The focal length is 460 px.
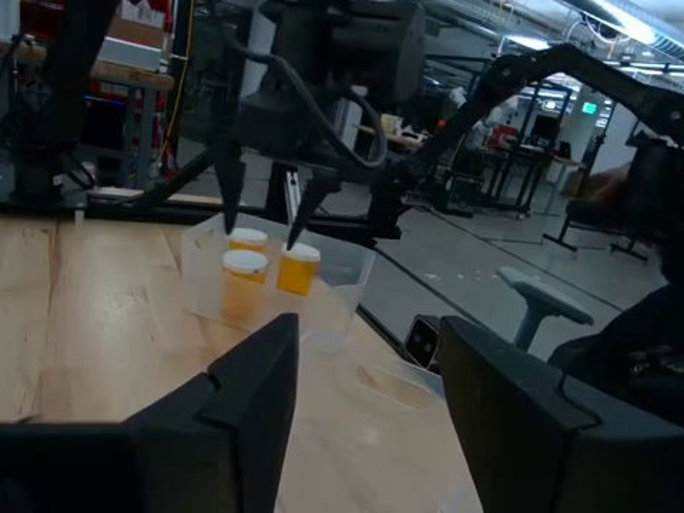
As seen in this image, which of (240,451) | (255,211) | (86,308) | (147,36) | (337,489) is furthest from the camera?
(147,36)

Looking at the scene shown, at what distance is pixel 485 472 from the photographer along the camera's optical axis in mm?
82

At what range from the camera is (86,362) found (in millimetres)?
372

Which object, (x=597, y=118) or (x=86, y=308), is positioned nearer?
(x=86, y=308)

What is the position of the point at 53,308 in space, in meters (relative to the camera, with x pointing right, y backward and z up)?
(-0.276, -0.434, -0.050)

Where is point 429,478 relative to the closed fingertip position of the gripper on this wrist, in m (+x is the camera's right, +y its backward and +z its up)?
(0.057, -0.233, -0.145)

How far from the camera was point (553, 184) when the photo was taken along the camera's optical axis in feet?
14.429

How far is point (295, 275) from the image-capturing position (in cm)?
46.9

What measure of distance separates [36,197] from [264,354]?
0.687 meters

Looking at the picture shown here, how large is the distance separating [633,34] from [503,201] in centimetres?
209.0

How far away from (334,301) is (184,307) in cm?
16.8

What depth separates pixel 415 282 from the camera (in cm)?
288.5

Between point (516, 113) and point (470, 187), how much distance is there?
76.6 centimetres

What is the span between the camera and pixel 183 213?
0.726 meters

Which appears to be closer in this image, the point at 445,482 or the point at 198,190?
the point at 445,482

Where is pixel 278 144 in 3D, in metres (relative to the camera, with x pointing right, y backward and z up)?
(-0.050, -0.362, 0.088)

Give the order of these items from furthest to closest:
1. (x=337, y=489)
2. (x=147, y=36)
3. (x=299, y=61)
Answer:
(x=147, y=36) > (x=299, y=61) > (x=337, y=489)

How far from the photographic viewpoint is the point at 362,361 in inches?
18.82

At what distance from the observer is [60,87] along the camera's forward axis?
56.3 centimetres

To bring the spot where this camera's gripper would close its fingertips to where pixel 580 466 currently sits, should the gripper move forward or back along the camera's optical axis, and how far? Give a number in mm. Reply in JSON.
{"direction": "back", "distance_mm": 53}

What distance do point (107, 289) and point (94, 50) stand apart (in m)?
0.301

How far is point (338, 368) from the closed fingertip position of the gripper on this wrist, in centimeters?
35.7

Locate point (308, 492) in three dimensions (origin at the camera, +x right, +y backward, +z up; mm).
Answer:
(-22, -304, -157)

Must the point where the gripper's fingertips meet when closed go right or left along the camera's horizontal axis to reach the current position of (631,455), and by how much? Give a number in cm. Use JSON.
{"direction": "right", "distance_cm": 2.2}

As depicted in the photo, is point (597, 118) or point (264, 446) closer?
point (264, 446)

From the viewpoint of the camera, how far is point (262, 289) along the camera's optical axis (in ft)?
1.519

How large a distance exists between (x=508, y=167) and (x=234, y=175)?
4.315 metres
